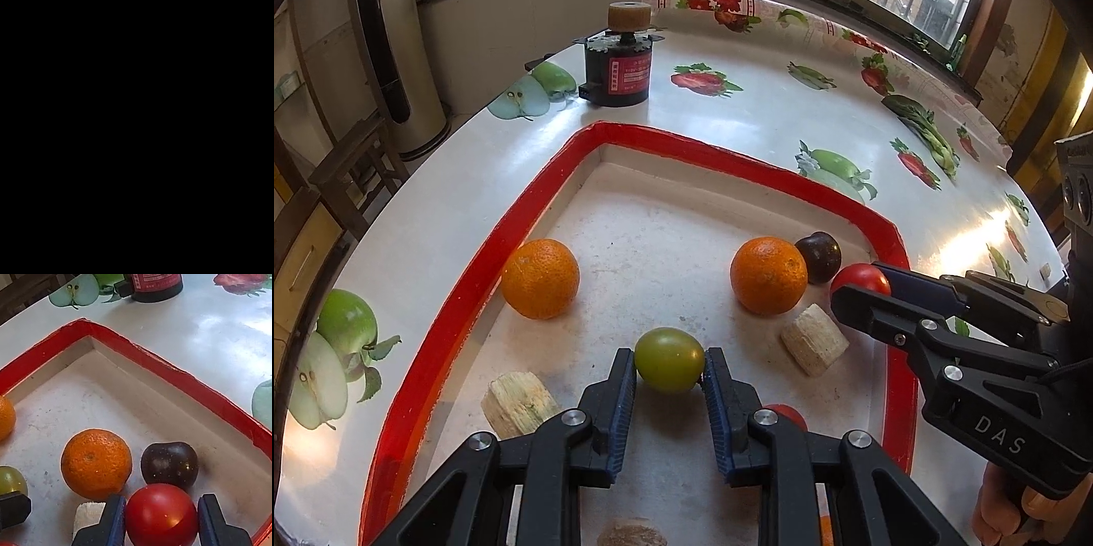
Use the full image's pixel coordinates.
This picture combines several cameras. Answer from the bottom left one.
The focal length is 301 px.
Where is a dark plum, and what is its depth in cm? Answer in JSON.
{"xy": [170, 464], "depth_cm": 13.9}
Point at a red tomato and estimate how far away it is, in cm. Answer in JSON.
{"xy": [162, 524], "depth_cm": 10.7}
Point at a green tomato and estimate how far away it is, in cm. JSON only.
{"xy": [6, 480], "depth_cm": 15.4}
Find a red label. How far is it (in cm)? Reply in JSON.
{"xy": [152, 277], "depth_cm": 26.3}
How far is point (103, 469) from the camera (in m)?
0.138
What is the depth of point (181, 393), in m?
0.175
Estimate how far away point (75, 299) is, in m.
0.301
